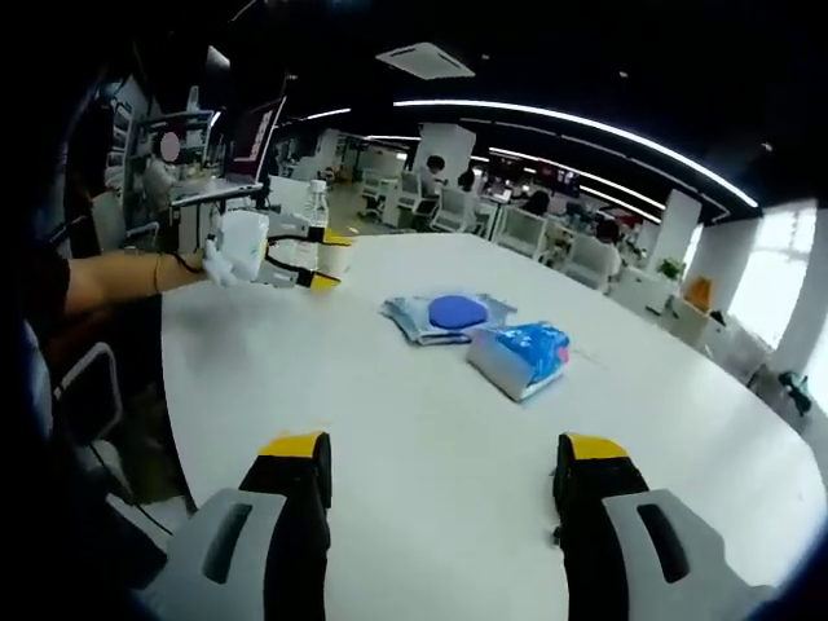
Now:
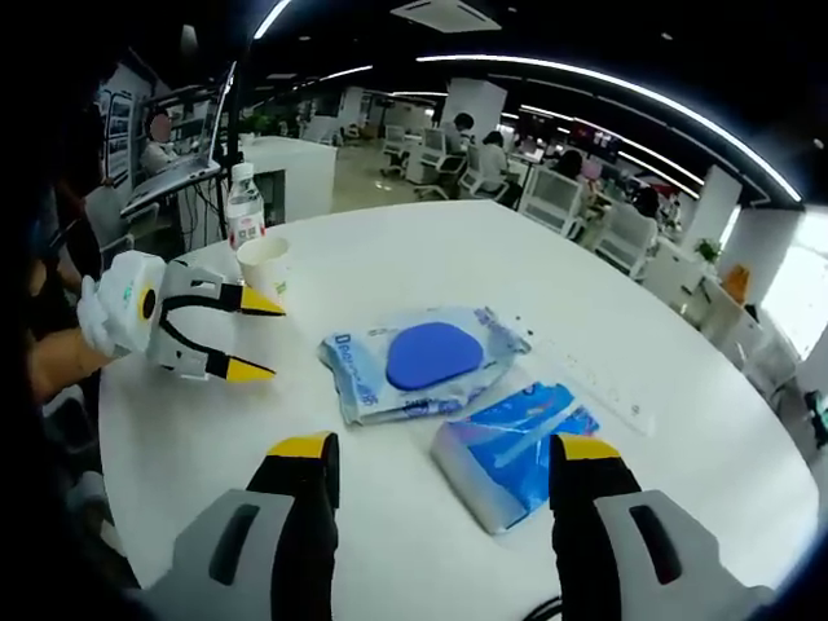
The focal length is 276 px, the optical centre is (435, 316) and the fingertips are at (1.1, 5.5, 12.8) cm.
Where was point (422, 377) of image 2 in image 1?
[454, 321]
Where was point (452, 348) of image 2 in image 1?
[469, 309]
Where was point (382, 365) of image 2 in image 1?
[426, 315]
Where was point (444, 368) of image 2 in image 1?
[467, 318]
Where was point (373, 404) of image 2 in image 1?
[427, 331]
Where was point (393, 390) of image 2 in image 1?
[438, 326]
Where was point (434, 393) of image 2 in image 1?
[463, 331]
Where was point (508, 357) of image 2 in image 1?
[504, 314]
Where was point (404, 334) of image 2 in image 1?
[436, 300]
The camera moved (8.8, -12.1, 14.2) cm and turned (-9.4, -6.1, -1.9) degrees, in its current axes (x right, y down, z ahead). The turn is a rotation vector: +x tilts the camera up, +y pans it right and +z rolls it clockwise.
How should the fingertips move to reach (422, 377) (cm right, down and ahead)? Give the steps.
In image 1: (454, 321)
Lens distortion: small
Corrected for the turn = (454, 321) rotated by (9.4, 6.1, 1.9) degrees = (485, 276)
Shift in y = 276 - 377 = -101 px
Pixels from centre = 276 - 316 = -40 px
Depth = (focal length * move down - pixels from centre * move ahead) / shift = (276 * (-12.1) - (-40) * 14.2) / (-101) = (-3339.6 - (-568)) / (-101) = -2771.6 / (-101) = 27.4 cm
Right of the camera = (x - centre x) * depth / focal length = (422 - 435) * 27.4 / 276 = -1.3 cm
Down from the camera = (y - centre y) * depth / focal length = (377 - 316) * 27.4 / 276 = 6.1 cm
From the fingertips = (right, down, depth) - fingertips = (-1.3, 6.1, 27.4) - (1.1, 5.5, 12.8) = (-2.4, 0.6, 14.6) cm
Between the fingers? no
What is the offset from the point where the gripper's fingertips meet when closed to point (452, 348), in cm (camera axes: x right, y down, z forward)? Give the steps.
In image 1: (469, 309)
Lens distortion: small
Corrected for the turn = (469, 309) rotated by (9.4, 6.1, 1.9) degrees = (501, 264)
Shift in y = 264 - 348 = -84 px
Pixels from centre = 264 - 316 = -52 px
Depth = (focal length * move down - pixels from centre * move ahead) / shift = (276 * (-12.1) - (-52) * 14.2) / (-84) = (-3339.6 - (-738.4)) / (-84) = -2601.2 / (-84) = 31.0 cm
Right of the camera = (x - centre x) * depth / focal length = (452 - 435) * 31.0 / 276 = 1.9 cm
Down from the camera = (y - centre y) * depth / focal length = (348 - 316) * 31.0 / 276 = 3.6 cm
From the fingertips = (right, down, depth) - fingertips = (1.9, 3.6, 31.0) - (1.1, 5.5, 12.8) = (0.8, -1.9, 18.2) cm
Between the fingers? no
